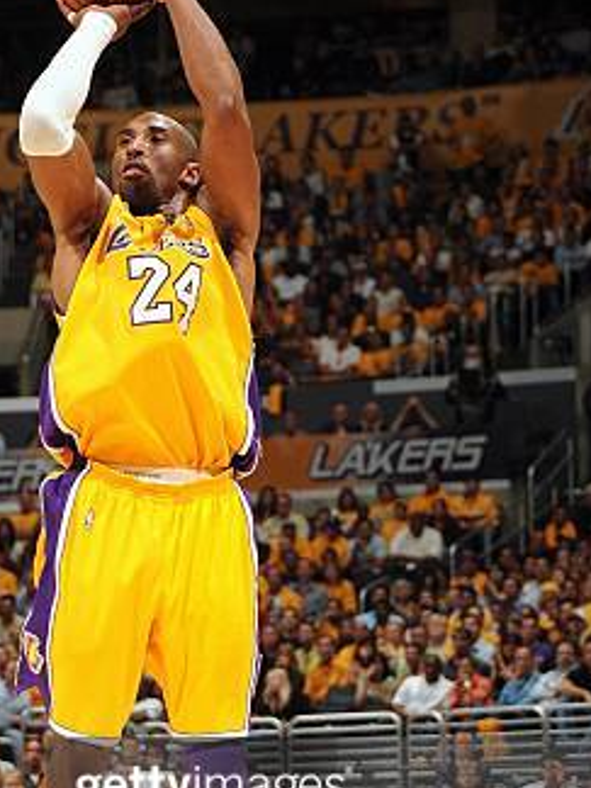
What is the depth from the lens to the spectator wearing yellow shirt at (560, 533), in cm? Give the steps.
Edges: (542, 539), (574, 521)
Physical span across the view ~ 31.4 cm
Span in the image = sqrt((574 - 542)**2 + (539 - 521)**2) = 37 px
Focal length ~ 2420 px
Depth = focal length * physical span / span in the image = 2420 * 31.4 / 37 = 2053.7 cm
